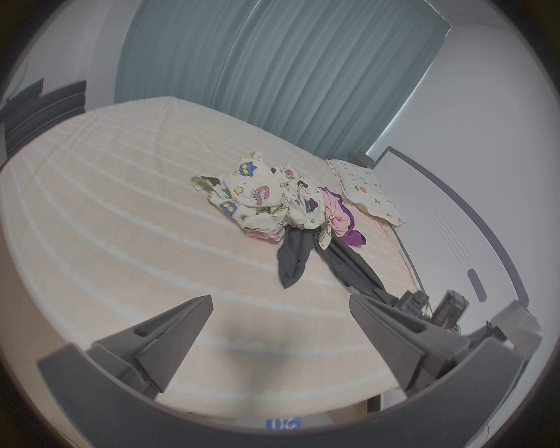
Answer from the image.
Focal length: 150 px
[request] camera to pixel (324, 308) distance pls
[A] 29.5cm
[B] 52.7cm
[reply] A
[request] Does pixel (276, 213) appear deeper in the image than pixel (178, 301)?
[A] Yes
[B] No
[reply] A
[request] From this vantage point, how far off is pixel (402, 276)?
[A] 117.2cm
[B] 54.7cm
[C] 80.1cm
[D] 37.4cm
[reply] B
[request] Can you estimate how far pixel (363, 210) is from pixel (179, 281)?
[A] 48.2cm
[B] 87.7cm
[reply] B
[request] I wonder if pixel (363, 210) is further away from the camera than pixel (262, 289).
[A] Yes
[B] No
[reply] A
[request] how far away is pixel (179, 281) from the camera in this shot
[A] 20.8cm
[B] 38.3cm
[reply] A
